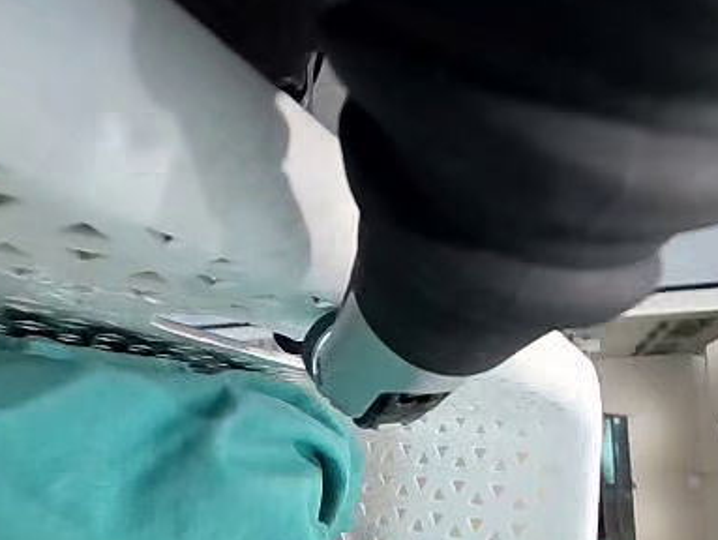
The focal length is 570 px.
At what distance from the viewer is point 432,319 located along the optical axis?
0.249ft

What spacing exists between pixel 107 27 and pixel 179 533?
0.345 ft

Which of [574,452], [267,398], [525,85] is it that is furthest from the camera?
[574,452]

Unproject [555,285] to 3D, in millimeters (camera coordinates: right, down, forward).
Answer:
(23, 2, 66)

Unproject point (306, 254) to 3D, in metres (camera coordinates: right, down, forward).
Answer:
(-0.009, -0.003, 0.101)

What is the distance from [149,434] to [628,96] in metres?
0.121

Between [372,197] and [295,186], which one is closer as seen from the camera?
[372,197]

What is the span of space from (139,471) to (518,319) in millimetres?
98

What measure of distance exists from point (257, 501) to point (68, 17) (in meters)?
0.115

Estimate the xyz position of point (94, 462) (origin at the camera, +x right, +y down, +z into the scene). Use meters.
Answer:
(-0.058, 0.042, 0.119)

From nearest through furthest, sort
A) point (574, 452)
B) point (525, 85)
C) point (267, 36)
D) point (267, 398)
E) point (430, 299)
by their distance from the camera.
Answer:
point (525, 85) < point (430, 299) < point (267, 36) < point (267, 398) < point (574, 452)

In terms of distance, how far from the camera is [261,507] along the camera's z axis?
0.139 m

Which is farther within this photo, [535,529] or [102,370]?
[535,529]

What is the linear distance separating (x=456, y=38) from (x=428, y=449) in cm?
21.3

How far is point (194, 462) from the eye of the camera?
0.438 ft

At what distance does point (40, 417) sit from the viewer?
11.5cm

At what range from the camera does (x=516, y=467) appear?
0.731 ft

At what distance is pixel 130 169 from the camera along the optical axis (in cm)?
7.6

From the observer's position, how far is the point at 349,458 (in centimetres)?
18.8

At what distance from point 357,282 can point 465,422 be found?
163mm

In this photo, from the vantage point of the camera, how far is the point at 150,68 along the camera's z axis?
0.241 feet

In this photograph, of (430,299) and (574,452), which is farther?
(574,452)

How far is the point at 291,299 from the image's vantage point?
0.112m
